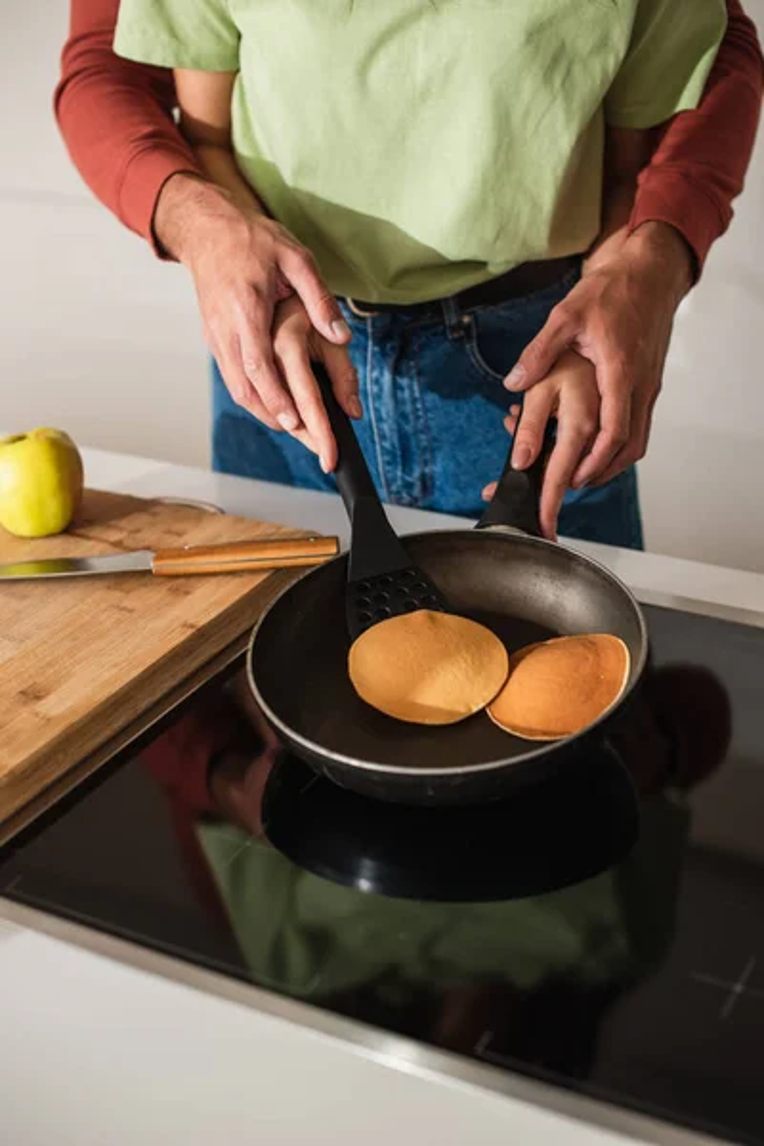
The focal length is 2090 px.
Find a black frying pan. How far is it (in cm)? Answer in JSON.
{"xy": [478, 593], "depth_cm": 135.7}
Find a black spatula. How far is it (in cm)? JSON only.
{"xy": [371, 537], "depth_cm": 133.0}
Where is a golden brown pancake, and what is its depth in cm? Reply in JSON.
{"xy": [428, 667], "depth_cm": 124.5}
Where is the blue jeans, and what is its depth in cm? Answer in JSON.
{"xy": [430, 417], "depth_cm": 165.4}
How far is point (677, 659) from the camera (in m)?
1.338
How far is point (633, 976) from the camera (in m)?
1.066
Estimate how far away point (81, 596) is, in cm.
141.8
